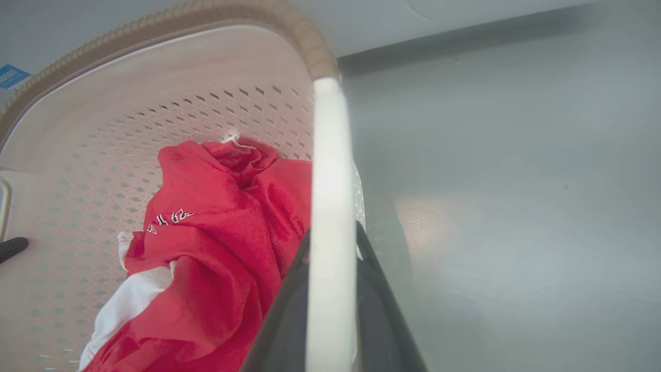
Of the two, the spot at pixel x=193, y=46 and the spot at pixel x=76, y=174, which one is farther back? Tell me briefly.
The spot at pixel x=76, y=174 is the farther one.
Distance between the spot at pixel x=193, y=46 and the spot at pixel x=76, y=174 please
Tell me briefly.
0.163 m or so.
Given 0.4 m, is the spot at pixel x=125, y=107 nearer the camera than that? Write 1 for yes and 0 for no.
1
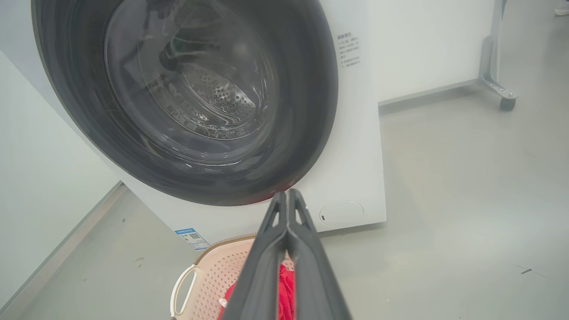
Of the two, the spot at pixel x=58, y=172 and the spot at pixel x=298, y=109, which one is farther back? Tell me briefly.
The spot at pixel x=58, y=172 is the farther one.
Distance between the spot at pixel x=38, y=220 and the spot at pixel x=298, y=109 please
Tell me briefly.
1.184 m or so.
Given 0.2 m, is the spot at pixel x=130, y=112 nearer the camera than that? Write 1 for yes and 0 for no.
0
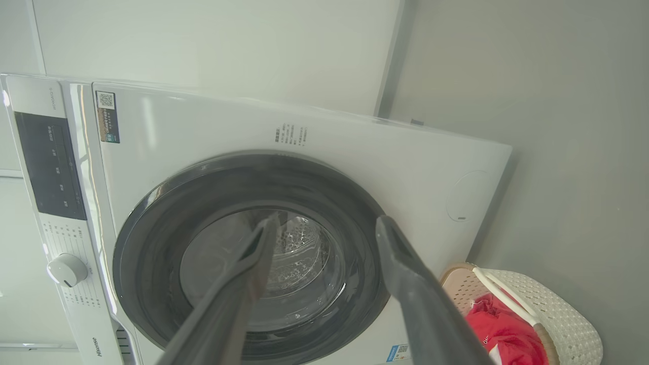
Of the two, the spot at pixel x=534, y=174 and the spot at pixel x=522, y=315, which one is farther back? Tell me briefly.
The spot at pixel x=534, y=174 is the farther one.
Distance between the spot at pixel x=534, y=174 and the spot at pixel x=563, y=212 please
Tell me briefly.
0.084 m or so.
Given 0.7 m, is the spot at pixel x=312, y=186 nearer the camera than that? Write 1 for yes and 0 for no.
1
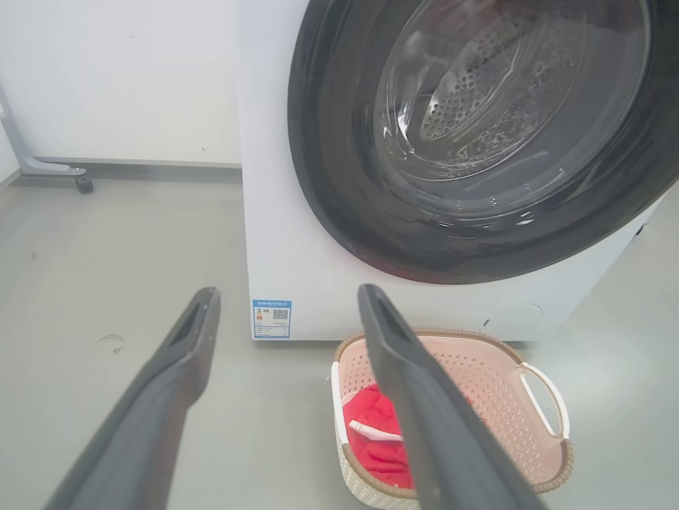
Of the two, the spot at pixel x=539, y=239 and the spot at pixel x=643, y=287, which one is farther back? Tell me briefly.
The spot at pixel x=643, y=287 is the farther one.
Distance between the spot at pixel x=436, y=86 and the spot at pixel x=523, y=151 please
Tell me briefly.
0.142 m or so.
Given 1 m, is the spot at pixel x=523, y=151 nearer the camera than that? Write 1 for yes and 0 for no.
1
